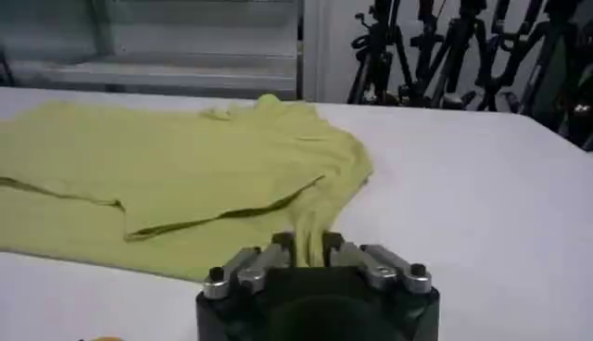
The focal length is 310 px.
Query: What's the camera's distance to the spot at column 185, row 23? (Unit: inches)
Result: 50.1 in
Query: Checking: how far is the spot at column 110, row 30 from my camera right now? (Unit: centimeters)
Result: 130.4 cm
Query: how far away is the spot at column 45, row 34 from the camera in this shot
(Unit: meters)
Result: 1.067 m
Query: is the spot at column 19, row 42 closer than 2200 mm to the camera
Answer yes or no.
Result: yes
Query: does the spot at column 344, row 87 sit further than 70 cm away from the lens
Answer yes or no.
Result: yes
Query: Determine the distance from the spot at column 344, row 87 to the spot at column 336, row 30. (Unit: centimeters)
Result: 24.8 cm
